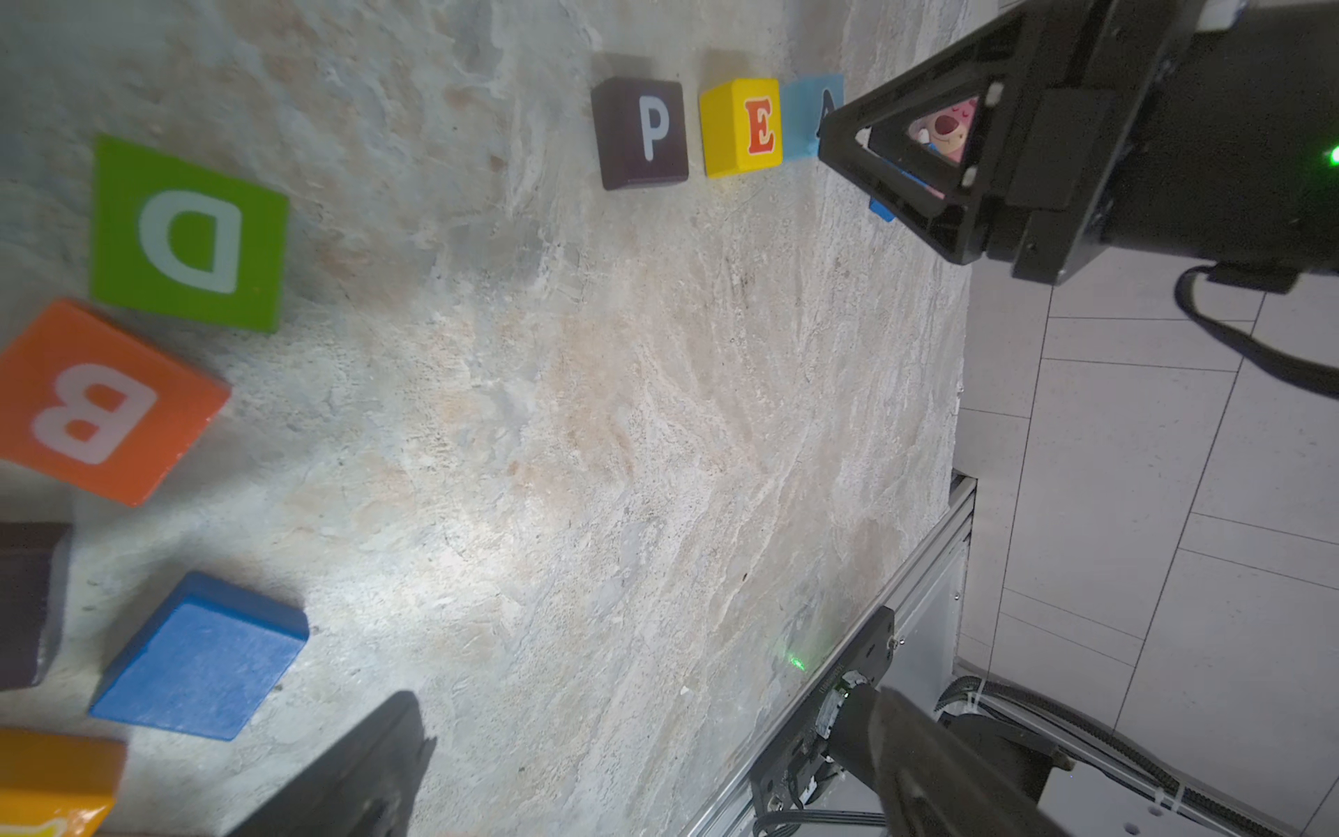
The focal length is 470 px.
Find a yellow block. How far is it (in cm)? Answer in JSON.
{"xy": [741, 106], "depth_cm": 17.4}
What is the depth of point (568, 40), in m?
0.15
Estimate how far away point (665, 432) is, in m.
0.21
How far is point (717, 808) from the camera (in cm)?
32.0
